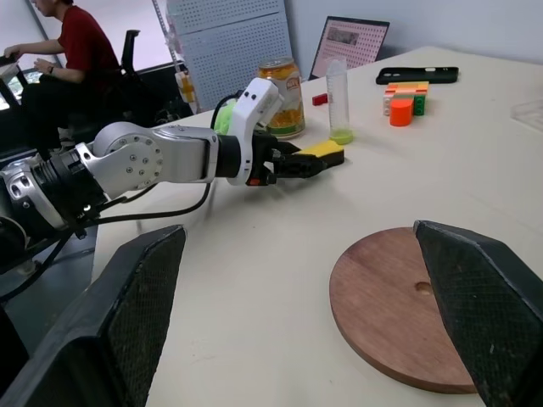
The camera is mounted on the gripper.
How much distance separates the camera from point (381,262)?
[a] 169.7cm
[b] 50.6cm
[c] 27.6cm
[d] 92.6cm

c

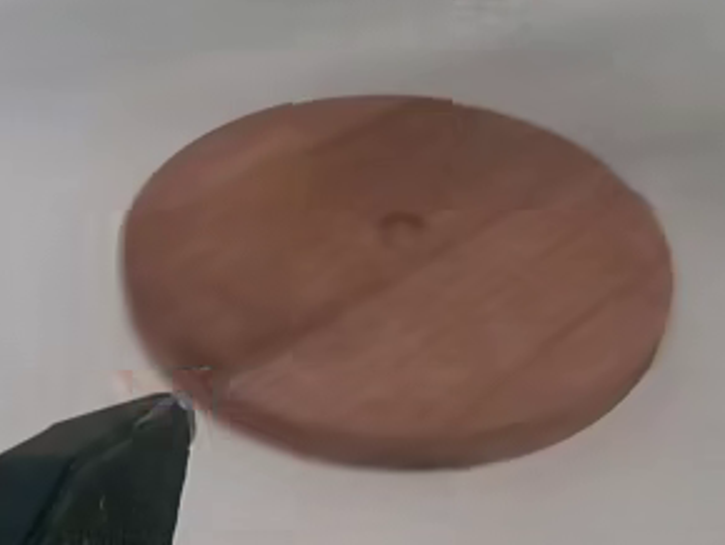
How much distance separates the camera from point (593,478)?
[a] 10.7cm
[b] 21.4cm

b

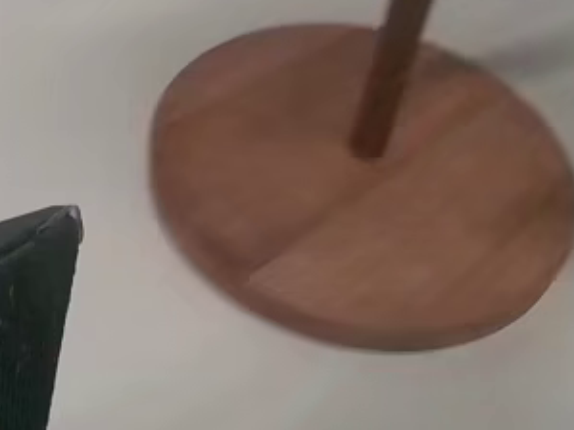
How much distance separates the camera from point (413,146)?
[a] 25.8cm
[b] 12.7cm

a

